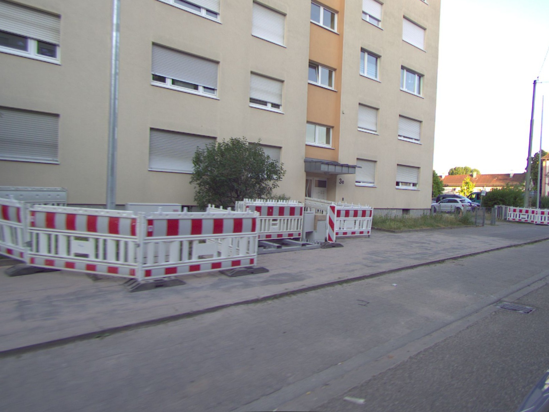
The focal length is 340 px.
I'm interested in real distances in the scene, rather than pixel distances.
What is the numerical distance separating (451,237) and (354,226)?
422 cm

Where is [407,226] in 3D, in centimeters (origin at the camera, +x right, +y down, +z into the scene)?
(614, 88, 1555)

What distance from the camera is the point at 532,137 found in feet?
80.4

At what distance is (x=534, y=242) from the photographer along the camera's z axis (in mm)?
12917

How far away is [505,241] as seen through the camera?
1242cm

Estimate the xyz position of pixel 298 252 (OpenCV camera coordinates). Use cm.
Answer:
(62, 113, 862)

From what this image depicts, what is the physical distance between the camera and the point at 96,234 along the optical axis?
536 centimetres

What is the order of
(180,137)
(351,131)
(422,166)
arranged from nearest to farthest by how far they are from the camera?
(180,137)
(351,131)
(422,166)

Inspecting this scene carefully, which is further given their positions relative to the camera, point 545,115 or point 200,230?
point 545,115

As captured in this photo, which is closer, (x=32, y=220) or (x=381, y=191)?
(x=32, y=220)

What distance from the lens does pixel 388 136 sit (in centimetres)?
1877

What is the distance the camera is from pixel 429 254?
8901 millimetres

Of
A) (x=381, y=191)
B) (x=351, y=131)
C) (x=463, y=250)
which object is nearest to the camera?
(x=463, y=250)

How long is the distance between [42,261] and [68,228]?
73 centimetres

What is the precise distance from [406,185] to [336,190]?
602 centimetres

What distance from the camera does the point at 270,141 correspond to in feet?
46.7

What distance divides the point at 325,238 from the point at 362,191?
25.8 feet

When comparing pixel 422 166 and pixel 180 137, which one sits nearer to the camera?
pixel 180 137

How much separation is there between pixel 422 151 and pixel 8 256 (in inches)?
808

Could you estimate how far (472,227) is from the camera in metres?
17.5

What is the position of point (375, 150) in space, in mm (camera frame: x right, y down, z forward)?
(5470, -2879, 18187)

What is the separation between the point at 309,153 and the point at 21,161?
10.8 meters

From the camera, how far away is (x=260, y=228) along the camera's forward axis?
21.1 feet
